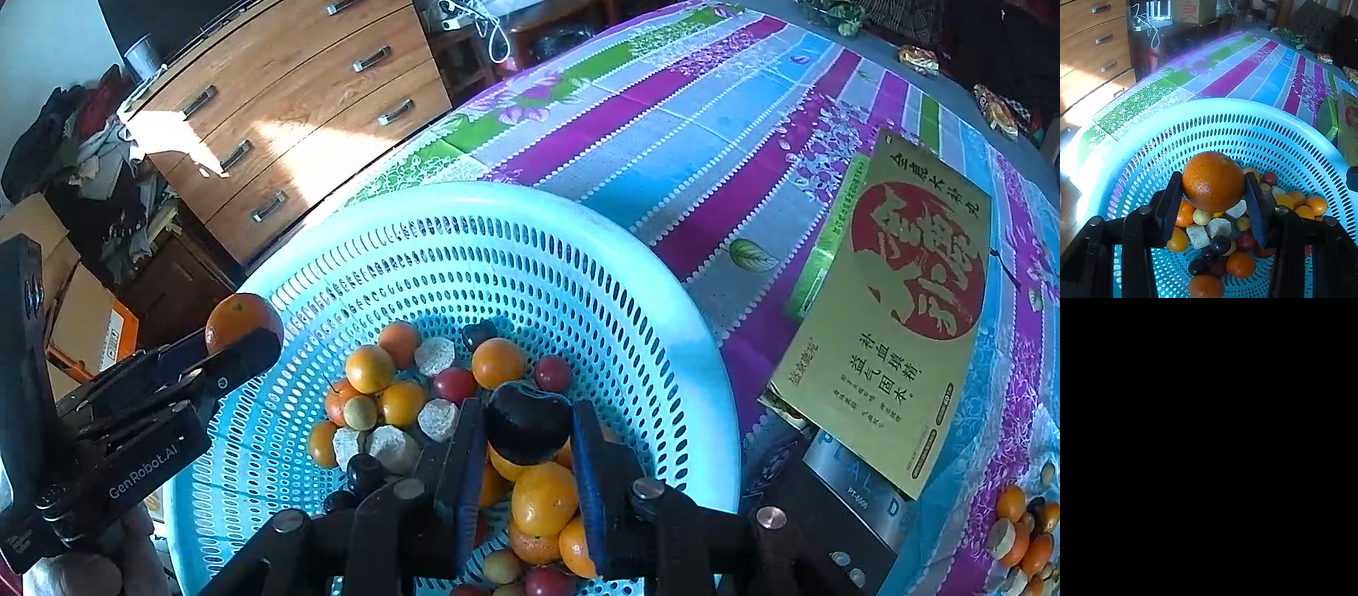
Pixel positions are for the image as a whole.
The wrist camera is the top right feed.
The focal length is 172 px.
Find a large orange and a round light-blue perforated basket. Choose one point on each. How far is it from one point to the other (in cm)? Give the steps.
Large orange: at (1213, 181), depth ~ 9.7 cm
Round light-blue perforated basket: at (1241, 126), depth ~ 26.7 cm
Difference across the image ~ 6.2 cm
Depth difference = 26.7 - 9.7 = 17.0 cm
Distance = sqrt(difference across the image**2 + depth difference**2) = sqrt(6.2**2 + 17.0**2) = 18.1 cm
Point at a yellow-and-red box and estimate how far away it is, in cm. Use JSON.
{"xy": [1357, 132], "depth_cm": 27.7}
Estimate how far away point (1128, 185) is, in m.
0.174
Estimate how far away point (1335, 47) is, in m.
1.160
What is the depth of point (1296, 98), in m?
0.507
